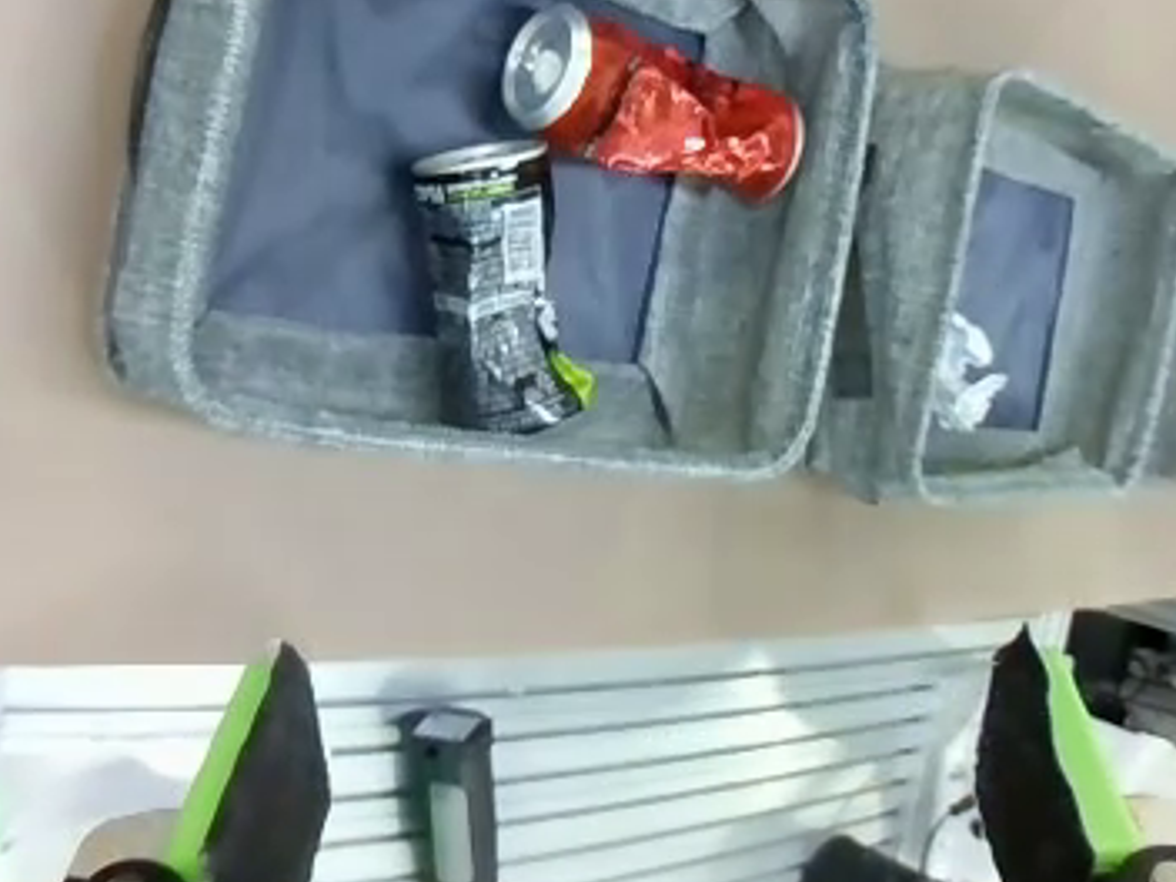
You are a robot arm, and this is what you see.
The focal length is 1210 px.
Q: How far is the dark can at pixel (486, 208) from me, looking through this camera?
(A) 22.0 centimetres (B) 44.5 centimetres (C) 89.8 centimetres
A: B
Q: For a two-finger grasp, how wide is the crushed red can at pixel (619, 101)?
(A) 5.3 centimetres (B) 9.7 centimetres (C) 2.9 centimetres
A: A
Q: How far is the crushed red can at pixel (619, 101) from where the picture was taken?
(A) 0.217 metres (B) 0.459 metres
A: B
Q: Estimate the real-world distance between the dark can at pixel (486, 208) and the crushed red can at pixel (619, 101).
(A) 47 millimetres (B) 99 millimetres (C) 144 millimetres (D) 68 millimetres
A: D
